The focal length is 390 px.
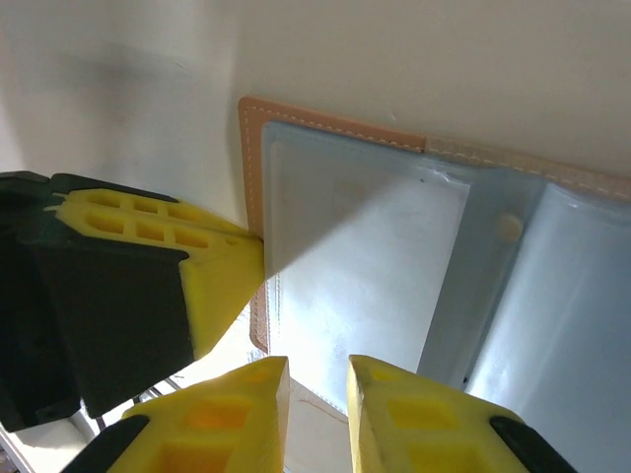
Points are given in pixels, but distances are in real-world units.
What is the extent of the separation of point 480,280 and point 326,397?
8.7 cm

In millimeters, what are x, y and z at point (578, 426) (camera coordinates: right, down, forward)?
(60, 43, 87)

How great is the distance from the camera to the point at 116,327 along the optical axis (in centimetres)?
10.2

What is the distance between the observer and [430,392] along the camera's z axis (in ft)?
0.23

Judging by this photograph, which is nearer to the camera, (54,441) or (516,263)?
(516,263)

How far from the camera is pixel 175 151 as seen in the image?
153 mm

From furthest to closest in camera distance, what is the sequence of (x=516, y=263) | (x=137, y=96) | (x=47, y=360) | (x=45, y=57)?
(x=45, y=57) → (x=137, y=96) → (x=47, y=360) → (x=516, y=263)

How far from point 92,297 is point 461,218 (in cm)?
9.1

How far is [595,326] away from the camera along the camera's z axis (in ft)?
0.25

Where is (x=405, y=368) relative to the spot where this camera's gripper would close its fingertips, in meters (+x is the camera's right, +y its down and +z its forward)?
(0.026, 0.005, 0.021)

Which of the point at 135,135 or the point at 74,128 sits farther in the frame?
the point at 74,128

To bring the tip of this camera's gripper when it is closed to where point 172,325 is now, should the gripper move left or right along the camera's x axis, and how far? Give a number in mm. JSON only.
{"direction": "left", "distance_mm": 41}

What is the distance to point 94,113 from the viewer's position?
7.06 inches

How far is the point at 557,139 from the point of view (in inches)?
2.97

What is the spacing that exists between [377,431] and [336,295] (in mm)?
62

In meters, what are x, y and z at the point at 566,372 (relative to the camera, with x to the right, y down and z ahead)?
(0.055, 0.030, 0.084)

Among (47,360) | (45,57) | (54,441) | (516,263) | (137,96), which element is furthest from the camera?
(54,441)

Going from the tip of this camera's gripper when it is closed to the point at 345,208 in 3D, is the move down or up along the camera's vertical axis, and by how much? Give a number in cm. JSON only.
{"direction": "up", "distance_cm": 4.1}

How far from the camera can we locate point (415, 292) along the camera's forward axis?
10.2 cm

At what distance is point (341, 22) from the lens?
0.302 feet

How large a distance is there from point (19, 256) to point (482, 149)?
110 mm

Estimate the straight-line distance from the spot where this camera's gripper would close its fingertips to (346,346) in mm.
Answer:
35

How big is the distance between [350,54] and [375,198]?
0.117 ft

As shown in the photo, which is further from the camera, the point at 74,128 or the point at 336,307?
the point at 74,128

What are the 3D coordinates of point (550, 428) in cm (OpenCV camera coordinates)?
(5.6, 4.6, 9.1)

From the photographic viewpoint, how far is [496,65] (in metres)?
0.08

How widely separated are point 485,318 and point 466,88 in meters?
0.05
